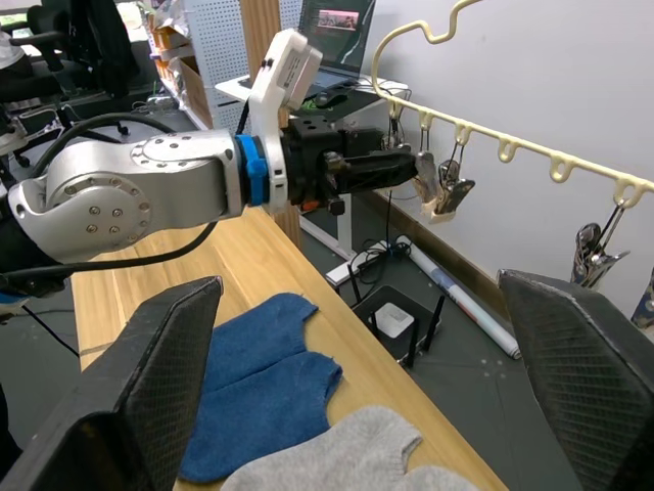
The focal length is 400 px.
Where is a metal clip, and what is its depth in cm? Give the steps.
Position in the image: (591, 263)
Edges: (583, 227), (617, 261)
Size in pixels = √((617 - 583)² + (261 - 227)²) = 48 px
Real size ≈ 2.5 cm
Depth = focal length · real size / size in pixels = 400 · 2.5 / 48 = 20.8 cm
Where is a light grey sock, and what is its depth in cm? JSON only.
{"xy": [362, 454], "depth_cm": 33.4}
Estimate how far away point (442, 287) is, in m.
1.284
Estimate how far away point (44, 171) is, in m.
0.268
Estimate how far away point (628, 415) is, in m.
0.062
